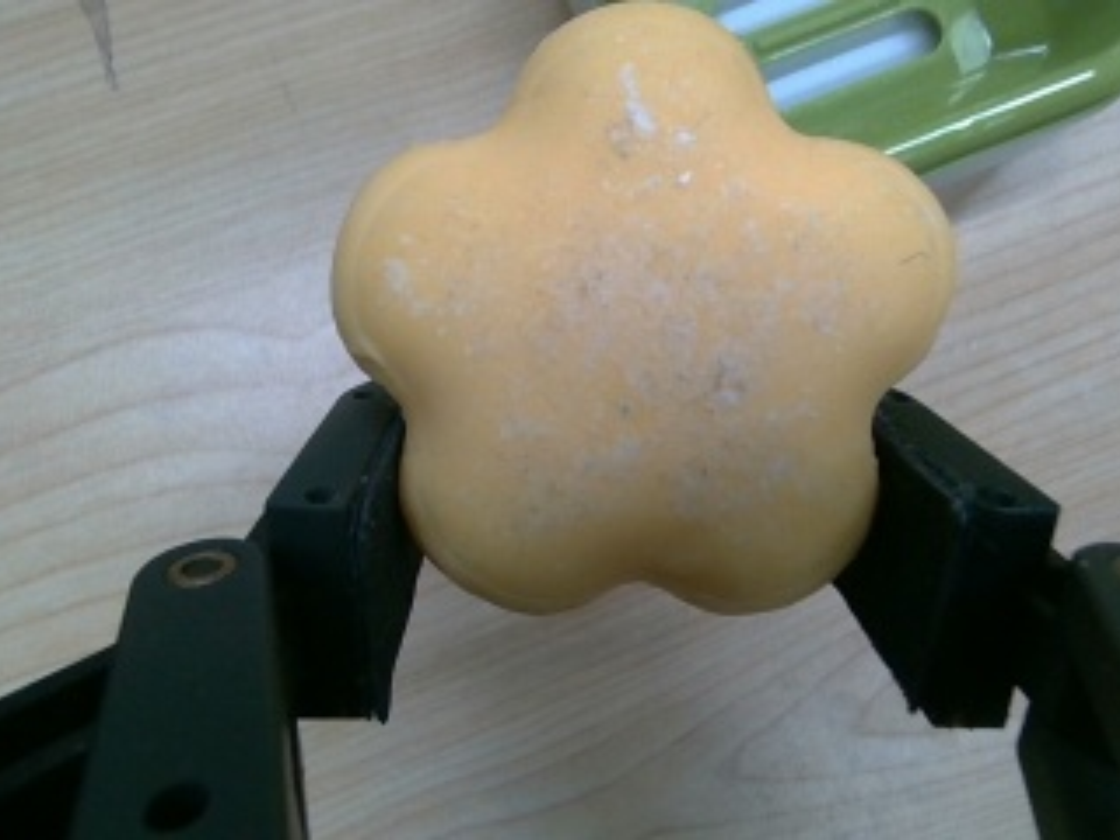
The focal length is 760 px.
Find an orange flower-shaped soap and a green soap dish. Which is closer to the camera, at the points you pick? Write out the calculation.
Orange flower-shaped soap: pixel (642, 281), depth ≈ 7.4 cm
Green soap dish: pixel (932, 78), depth ≈ 14.4 cm
Comparison: 7.4 < 14.4
Answer: orange flower-shaped soap
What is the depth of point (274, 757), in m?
0.050
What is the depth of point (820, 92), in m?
0.147
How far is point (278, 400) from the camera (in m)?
0.160
